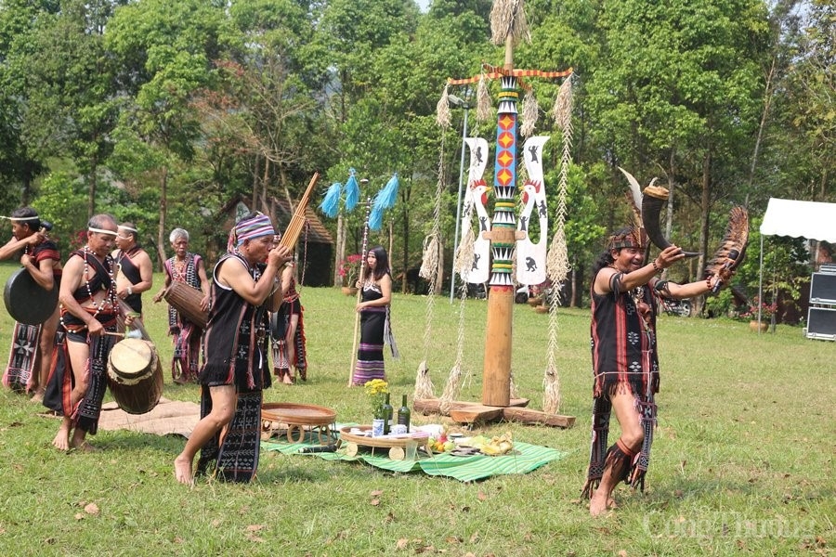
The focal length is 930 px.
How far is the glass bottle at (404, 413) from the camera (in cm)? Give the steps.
Edge pixels: (407, 396), (405, 432)
Real size ≈ 32.0 cm
Apparent size = sqrt((407 - 405)^2 + (432 - 396)^2) = 36 px
Distance from the camera = focal length * real size / apparent size = 930 * 32.0 / 36 = 826.7 cm
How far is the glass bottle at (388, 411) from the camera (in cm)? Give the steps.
Edge pixels: (387, 392), (387, 434)
Real size ≈ 37.6 cm
Apparent size = 434 - 392 = 42 px
Distance from the camera = focal length * real size / apparent size = 930 * 37.6 / 42 = 832.6 cm
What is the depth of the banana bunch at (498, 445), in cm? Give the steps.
Edge pixels: (479, 449), (513, 441)
Real size ≈ 31.2 cm
Apparent size = sqrt((513 - 479)^2 + (449 - 441)^2) = 35 px
Distance from the camera = focal length * real size / apparent size = 930 * 31.2 / 35 = 829.0 cm
